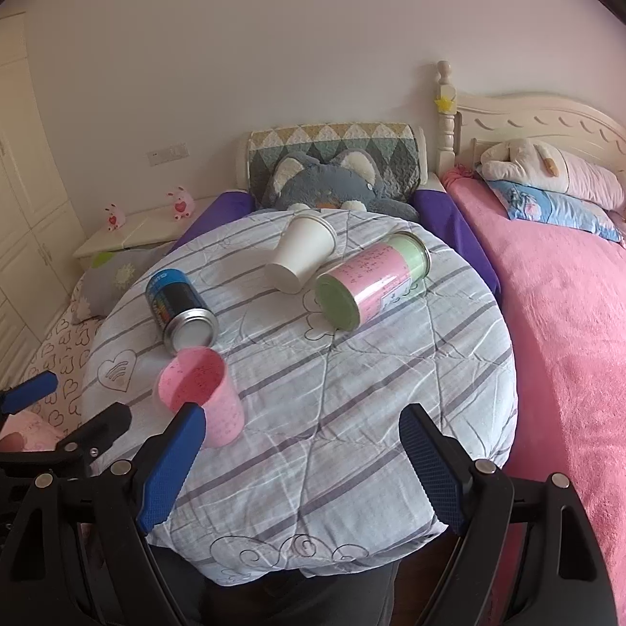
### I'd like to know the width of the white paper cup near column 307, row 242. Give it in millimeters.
62 millimeters

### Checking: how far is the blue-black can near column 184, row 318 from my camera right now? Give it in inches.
11.3 inches

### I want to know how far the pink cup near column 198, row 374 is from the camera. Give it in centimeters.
24.0 centimeters

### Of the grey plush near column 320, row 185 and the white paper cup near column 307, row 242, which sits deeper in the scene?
the grey plush

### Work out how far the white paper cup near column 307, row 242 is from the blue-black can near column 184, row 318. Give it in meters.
0.178 meters

